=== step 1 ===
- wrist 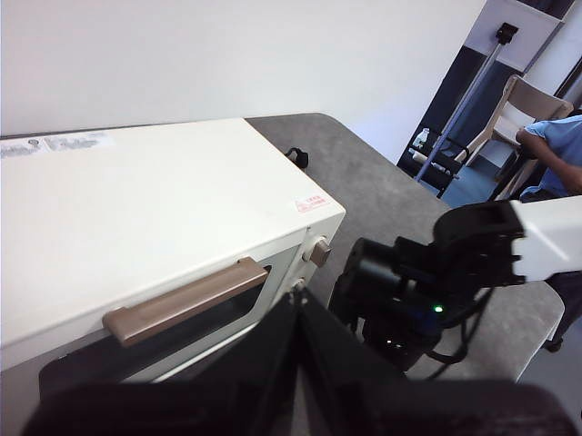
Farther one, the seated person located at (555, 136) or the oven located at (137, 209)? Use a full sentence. When the seated person located at (555, 136) and the oven located at (137, 209) are compared by camera distance, the farther is the seated person.
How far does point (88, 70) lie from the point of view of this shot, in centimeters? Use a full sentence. The camera's distance to point (88, 70) comes out to 68.3 cm.
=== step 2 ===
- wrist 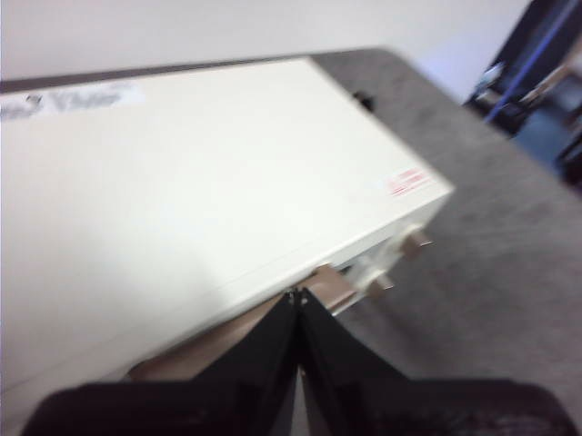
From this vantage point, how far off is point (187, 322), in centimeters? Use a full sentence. The range from the camera to point (187, 322) is 20.8 cm.
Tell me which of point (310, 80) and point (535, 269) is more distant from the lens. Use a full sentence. Between point (310, 80) and point (535, 269), the greater distance from the camera belongs to point (535, 269).
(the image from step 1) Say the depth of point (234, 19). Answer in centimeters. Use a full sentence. Point (234, 19) appears at a camera distance of 80.2 cm.
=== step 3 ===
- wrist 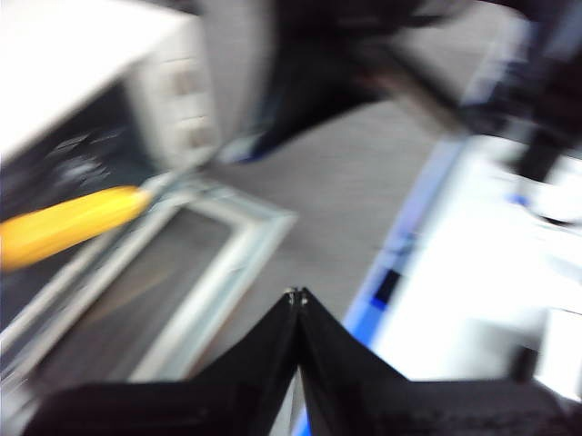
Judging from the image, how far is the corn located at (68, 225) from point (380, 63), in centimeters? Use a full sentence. The straight-line distance between the corn located at (68, 225) and point (380, 63) is 33.0 cm.
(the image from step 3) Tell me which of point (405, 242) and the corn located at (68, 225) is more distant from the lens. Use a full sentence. Of point (405, 242) and the corn located at (68, 225), the one sitting further away is point (405, 242).
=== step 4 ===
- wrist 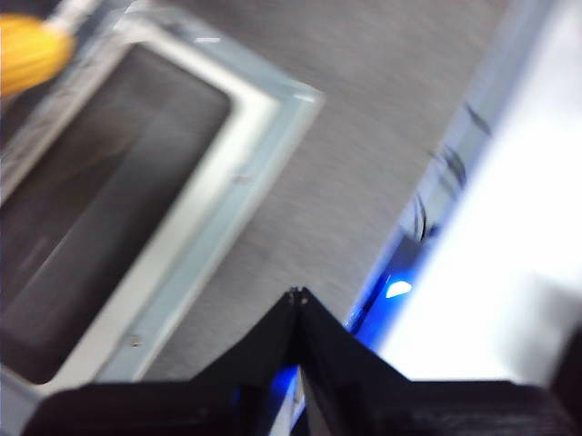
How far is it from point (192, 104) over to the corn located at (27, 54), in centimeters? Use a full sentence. The straight-line distance between point (192, 104) and the corn located at (27, 54) is 11.6 cm.
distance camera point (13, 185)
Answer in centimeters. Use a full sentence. The z-distance from the camera to point (13, 185) is 30.4 cm.
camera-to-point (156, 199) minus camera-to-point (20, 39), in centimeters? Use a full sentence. The camera's distance to point (156, 199) is greater than its distance to point (20, 39) by 7.2 cm.
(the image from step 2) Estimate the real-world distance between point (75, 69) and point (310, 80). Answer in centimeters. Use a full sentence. In the real scene, point (75, 69) and point (310, 80) are separated by 40.1 cm, point to point.
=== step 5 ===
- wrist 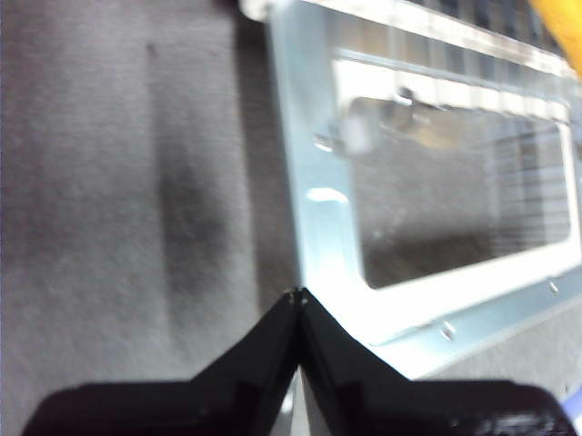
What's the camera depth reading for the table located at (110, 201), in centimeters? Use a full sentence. The distance from the camera to the table located at (110, 201) is 16.5 cm.
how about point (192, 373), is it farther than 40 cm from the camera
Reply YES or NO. NO
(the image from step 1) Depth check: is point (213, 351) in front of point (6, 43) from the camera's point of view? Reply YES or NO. YES
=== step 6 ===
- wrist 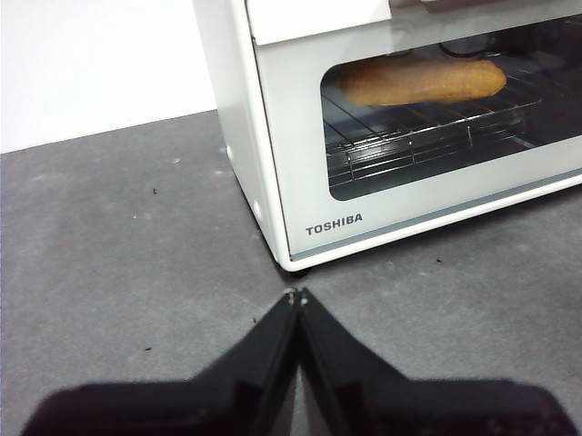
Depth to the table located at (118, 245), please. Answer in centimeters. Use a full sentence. The distance from the camera to the table located at (118, 245) is 39.1 cm.
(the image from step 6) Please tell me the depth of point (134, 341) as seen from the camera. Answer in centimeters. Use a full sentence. The camera sees point (134, 341) at a depth of 28.7 cm.
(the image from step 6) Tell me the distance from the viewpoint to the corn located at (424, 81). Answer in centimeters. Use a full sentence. The z-distance from the camera to the corn located at (424, 81) is 30.5 cm.
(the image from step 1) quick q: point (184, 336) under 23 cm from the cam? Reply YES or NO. NO
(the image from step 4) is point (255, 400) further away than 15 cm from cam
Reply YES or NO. NO
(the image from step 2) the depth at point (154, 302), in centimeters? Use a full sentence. The range from the camera to point (154, 302) is 20.9 cm.
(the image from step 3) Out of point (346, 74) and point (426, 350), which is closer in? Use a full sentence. The nearer to the camera, of point (346, 74) and point (426, 350), is point (346, 74).
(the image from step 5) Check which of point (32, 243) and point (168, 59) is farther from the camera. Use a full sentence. For point (32, 243) versus point (168, 59), the deeper object is point (168, 59).
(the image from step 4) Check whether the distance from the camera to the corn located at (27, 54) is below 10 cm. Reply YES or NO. NO
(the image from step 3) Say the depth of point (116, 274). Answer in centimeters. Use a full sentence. Point (116, 274) appears at a camera distance of 47.3 cm.
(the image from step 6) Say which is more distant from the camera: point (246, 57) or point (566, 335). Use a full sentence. Comparing point (566, 335) and point (246, 57), the more distant object is point (566, 335).
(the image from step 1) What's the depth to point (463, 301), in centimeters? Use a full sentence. The camera depth at point (463, 301) is 35.7 cm.
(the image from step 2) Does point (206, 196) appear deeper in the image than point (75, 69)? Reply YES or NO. NO
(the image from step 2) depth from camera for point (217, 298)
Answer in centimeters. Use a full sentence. From the lens, point (217, 298) is about 22.0 cm away.
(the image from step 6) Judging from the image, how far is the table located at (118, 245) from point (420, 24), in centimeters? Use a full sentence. The 3D distance between the table located at (118, 245) and point (420, 24) comes to 31.6 cm.
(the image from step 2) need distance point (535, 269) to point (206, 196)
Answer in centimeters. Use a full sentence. The segment joining point (535, 269) and point (206, 196) has a length of 56.3 cm.
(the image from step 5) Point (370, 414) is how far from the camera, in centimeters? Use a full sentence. Point (370, 414) appears at a camera distance of 5.2 cm.
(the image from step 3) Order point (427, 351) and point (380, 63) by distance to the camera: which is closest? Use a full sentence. Looking at point (427, 351) and point (380, 63), the camera sits closer to point (380, 63).
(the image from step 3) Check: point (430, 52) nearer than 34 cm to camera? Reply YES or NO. NO
